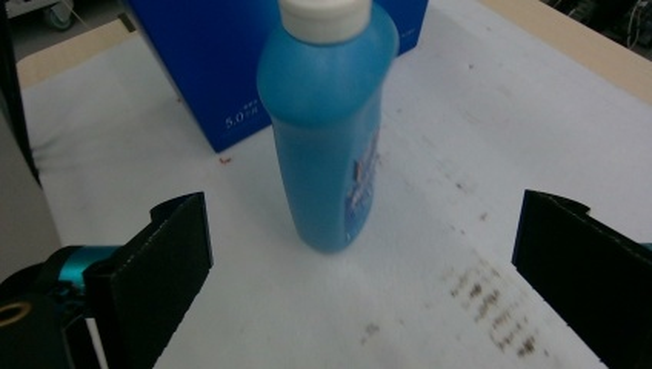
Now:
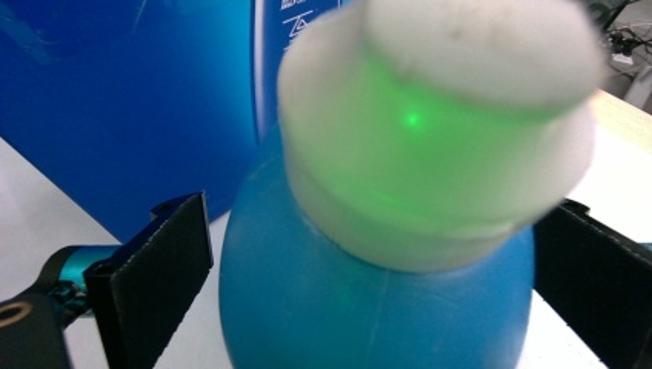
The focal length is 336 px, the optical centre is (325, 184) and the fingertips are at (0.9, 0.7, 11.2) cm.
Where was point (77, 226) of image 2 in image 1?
[185, 127]
